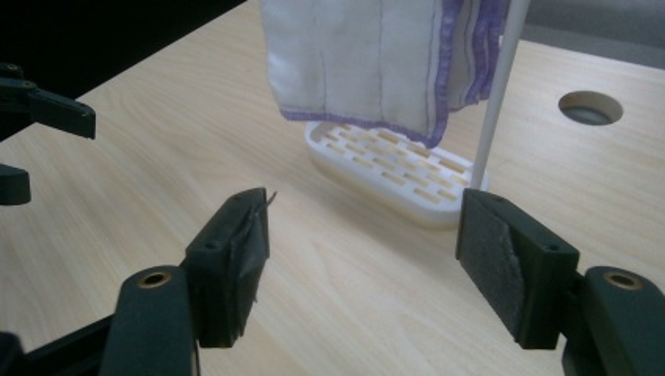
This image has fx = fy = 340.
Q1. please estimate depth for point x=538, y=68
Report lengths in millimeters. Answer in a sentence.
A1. Looking through the camera, point x=538, y=68 is about 358mm away.

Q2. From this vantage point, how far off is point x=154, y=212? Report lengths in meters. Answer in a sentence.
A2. The distance between the lens and point x=154, y=212 is 0.319m.

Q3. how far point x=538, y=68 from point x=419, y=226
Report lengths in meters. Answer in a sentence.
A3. A straight line from point x=538, y=68 to point x=419, y=226 would be 0.238m long.

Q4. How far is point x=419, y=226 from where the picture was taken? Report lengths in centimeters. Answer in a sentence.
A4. Point x=419, y=226 appears at a camera distance of 26.2cm.

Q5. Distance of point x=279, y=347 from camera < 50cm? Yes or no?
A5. yes

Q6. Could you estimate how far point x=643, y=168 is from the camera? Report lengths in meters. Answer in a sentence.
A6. Point x=643, y=168 sits 0.261m from the camera.

